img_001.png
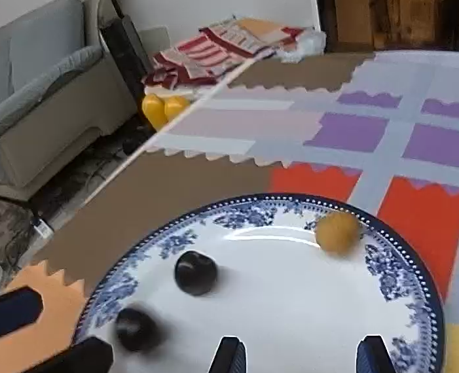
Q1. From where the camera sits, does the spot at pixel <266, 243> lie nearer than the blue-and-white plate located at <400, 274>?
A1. No

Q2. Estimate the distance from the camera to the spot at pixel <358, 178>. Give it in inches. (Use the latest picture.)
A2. 12.0 inches.

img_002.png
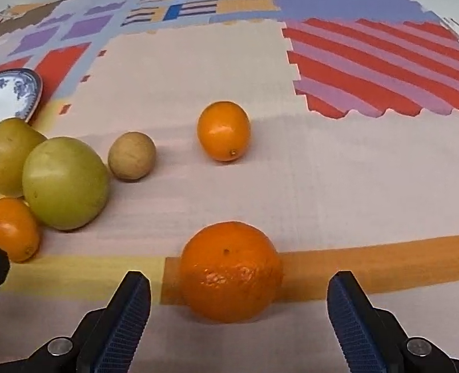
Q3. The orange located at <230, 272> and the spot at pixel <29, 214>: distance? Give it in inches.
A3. Estimated: 4.5 inches.

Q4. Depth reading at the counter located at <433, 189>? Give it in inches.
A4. It's 6.8 inches away.

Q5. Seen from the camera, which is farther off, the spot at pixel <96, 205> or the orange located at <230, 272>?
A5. I'd go with the spot at pixel <96, 205>.

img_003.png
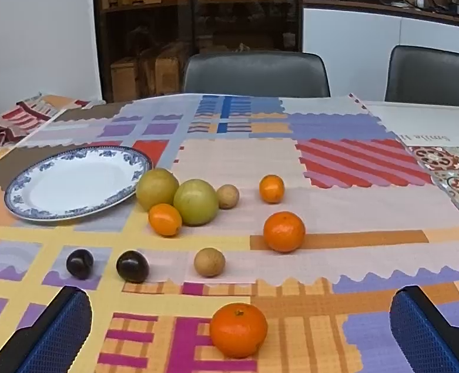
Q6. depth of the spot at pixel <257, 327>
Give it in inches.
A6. 9.3 inches from the camera.

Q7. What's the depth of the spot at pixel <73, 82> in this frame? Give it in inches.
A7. The camera is 69.1 inches from the spot at pixel <73, 82>.

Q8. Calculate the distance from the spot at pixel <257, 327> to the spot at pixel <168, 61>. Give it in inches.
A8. Just about 56.7 inches.

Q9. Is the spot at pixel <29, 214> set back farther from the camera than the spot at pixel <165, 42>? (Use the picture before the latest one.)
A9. No

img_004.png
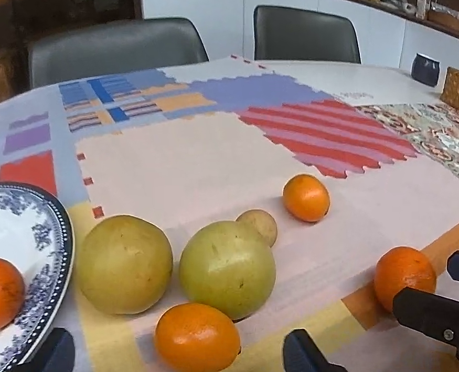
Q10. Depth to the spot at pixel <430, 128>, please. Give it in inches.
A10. I'd estimate 18.2 inches.

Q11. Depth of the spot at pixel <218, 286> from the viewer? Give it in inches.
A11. Somewhere near 5.4 inches.

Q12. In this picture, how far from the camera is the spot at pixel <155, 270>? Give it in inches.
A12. Roughly 5.6 inches from the viewpoint.

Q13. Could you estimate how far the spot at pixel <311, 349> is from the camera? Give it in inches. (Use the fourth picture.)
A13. Depth: 3.6 inches.

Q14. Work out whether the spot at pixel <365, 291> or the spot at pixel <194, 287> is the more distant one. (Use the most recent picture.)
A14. the spot at pixel <365, 291>

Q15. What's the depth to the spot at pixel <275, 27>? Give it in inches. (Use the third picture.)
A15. Somewhere near 55.6 inches.

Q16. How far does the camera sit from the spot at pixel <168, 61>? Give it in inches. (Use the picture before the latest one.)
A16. 58.9 inches or so.

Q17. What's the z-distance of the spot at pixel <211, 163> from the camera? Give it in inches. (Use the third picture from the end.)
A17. Its depth is about 8.1 inches.

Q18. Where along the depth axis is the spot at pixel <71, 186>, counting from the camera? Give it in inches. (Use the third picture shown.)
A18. It's 18.8 inches away.

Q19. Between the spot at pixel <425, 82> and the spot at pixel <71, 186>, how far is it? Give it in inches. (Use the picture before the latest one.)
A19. 38.4 inches

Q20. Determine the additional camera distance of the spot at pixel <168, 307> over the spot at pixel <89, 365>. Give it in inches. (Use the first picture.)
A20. I'd say 4.6 inches.

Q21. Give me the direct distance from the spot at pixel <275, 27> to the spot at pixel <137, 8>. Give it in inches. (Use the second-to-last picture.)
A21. That's roughly 23.1 inches.

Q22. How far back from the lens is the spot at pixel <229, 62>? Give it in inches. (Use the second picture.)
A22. I'd estimate 11.2 inches.

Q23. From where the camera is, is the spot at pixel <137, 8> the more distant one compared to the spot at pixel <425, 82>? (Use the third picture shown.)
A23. Yes

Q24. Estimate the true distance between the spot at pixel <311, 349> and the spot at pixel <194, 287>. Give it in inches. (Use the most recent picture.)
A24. Roughly 2.6 inches.

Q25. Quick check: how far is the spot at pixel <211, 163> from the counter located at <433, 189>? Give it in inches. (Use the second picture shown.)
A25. The distance is about 5.1 inches.

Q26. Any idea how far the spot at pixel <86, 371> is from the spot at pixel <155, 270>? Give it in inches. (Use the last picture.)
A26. It comes to 2.4 inches.

